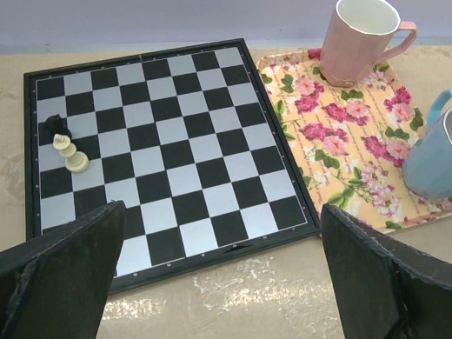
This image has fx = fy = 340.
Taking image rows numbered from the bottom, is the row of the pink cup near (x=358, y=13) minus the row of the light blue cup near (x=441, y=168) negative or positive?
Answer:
positive
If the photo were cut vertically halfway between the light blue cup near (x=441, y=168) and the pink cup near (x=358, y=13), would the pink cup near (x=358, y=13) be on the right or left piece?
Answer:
left
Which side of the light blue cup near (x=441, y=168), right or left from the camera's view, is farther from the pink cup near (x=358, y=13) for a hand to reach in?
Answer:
right
